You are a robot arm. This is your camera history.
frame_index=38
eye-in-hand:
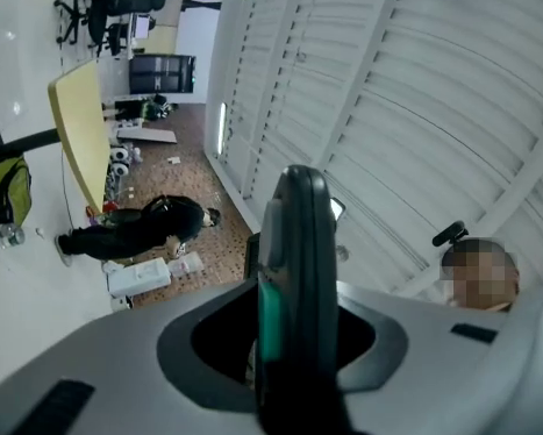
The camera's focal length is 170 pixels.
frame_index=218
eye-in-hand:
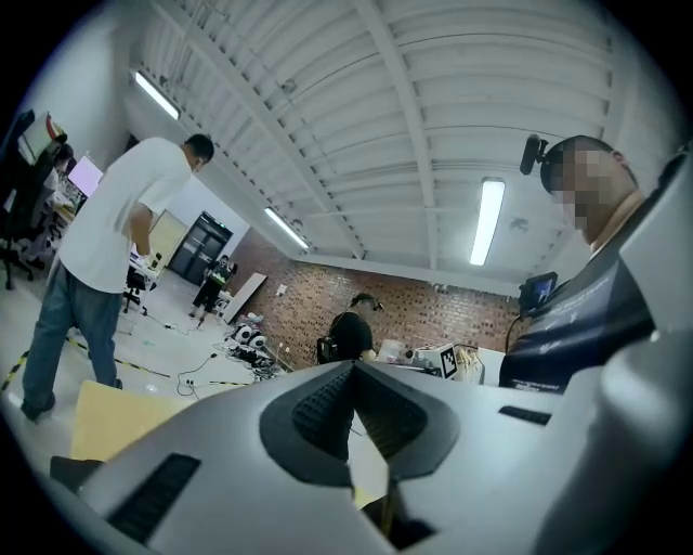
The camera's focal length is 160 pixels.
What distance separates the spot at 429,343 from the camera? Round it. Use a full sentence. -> The range from the camera to the spot at 429,343 is 2.1m.
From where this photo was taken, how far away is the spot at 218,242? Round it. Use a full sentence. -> The spot at 218,242 appears at a camera distance of 6.2m.
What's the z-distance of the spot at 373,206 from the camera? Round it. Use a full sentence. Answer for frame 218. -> In camera coordinates, the spot at 373,206 has a depth of 2.2m.
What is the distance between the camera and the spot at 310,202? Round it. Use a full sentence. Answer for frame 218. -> The spot at 310,202 has a depth from the camera of 2.6m.
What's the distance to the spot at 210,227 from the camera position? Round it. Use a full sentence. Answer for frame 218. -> The z-distance from the camera to the spot at 210,227 is 5.7m.
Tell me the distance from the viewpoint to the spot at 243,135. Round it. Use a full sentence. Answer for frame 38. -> The camera is separated from the spot at 243,135 by 3.6m.
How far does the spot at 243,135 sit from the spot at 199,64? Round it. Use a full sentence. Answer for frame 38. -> The distance separating the spot at 199,64 and the spot at 243,135 is roughly 6.0m.
